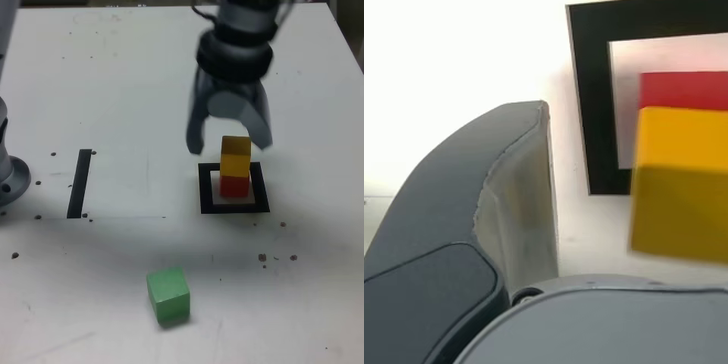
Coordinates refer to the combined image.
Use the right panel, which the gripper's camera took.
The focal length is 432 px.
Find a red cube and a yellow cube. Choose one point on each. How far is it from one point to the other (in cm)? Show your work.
Red cube: at (690, 91), depth ≈ 18.0 cm
Yellow cube: at (700, 183), depth ≈ 13.2 cm
Offset in the image plane ≈ 3.7 cm
Depth offset = 18.0 - 13.2 = 4.8 cm
Total distance = √(offset in the image plane² + depth offset²) = √(3.7² + 4.8²) = 6.1 cm
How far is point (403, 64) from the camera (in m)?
0.225
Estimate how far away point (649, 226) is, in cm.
14.4
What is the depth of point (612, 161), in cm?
23.0
